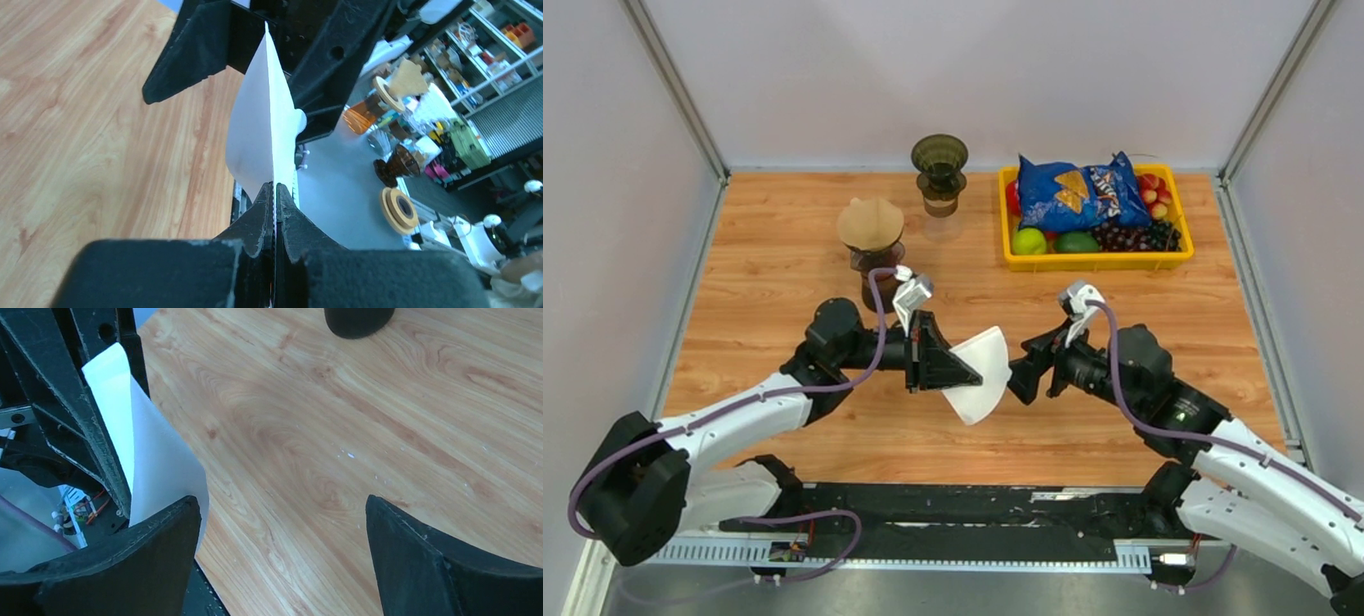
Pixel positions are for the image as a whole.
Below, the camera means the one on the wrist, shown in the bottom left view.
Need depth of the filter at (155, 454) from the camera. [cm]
12.9 cm
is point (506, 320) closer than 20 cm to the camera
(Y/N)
N
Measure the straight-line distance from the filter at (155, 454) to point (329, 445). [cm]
27.3 cm
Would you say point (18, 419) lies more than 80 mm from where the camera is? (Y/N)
Y
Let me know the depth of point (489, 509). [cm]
28.5 cm
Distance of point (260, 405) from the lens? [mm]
446 mm
